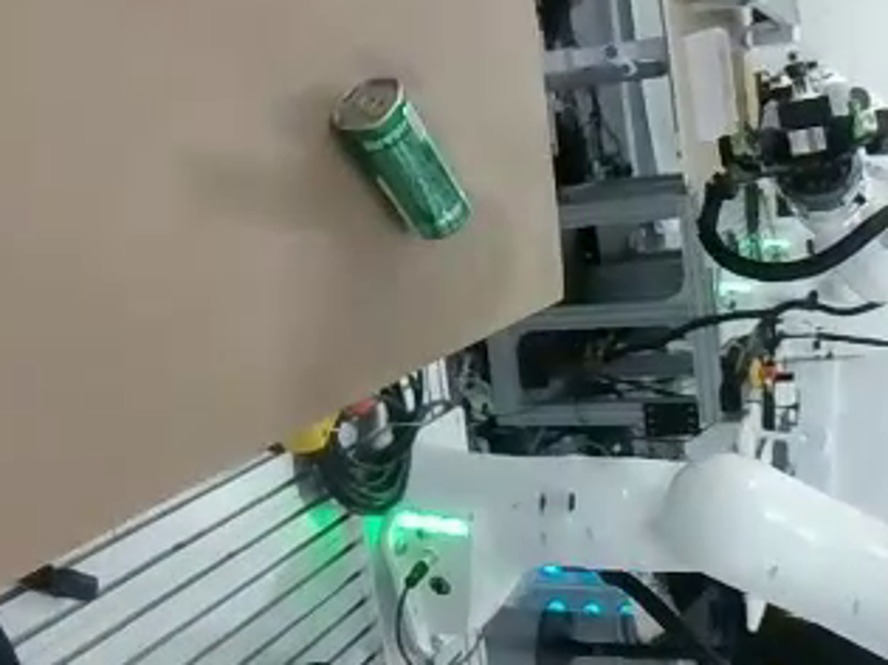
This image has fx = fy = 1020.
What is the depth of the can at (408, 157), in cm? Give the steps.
True size ≈ 5.1 cm
Edge pixels: (374, 178), (434, 142)
Apparent size = √((434 − 374)² + (178 − 142)²) = 70 px
Distance from the camera = focal length × true size / apparent size = 1020 × 5.1 / 70 = 74.3 cm
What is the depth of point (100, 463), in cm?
50.0
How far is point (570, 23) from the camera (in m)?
3.724
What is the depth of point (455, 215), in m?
0.767
